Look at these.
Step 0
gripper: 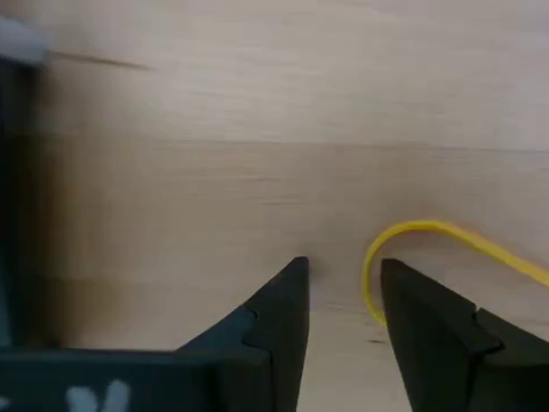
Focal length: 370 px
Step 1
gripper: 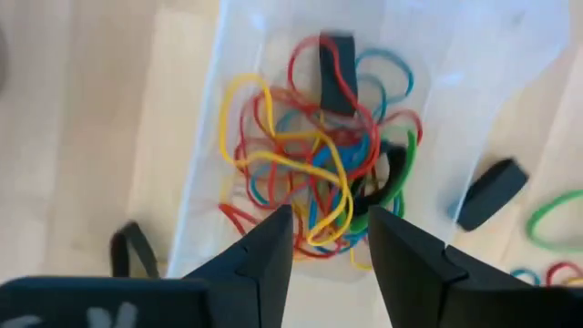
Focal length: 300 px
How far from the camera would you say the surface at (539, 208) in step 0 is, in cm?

Approx. 8.5 cm

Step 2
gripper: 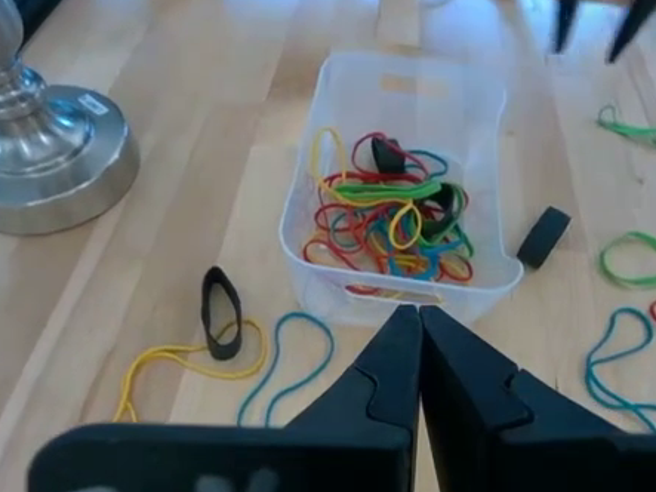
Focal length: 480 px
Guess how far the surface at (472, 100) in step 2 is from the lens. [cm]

Approx. 39.2 cm

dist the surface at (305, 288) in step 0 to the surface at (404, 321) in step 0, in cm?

Approx. 2.4 cm

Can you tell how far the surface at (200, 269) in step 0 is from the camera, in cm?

Approx. 11.0 cm

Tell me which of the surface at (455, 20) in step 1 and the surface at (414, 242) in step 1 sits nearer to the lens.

The surface at (414, 242) in step 1

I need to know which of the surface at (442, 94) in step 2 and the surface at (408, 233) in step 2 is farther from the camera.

The surface at (442, 94) in step 2

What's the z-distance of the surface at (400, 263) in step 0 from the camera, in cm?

Approx. 9.5 cm

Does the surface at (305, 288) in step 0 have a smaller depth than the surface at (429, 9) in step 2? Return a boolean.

True

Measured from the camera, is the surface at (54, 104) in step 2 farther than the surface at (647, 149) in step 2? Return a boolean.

False

